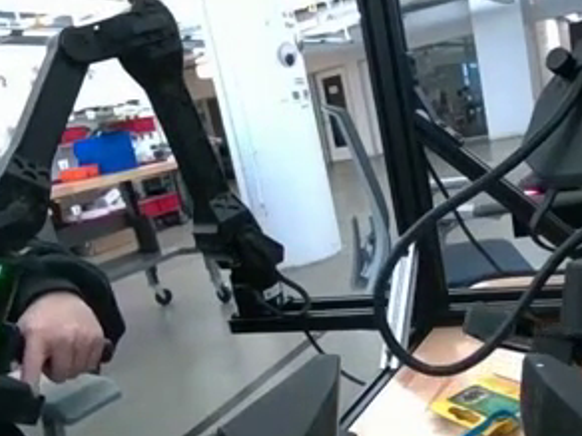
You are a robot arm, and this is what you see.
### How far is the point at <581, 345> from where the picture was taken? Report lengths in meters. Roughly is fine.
roughly 0.33 m

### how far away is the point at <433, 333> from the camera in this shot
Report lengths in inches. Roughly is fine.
roughly 27 in

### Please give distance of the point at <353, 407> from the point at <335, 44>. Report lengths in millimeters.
roughly 4554 mm

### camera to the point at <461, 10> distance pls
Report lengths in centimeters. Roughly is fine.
roughly 481 cm

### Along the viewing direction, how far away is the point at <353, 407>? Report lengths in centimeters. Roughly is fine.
roughly 56 cm

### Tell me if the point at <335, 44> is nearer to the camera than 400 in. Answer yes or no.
yes

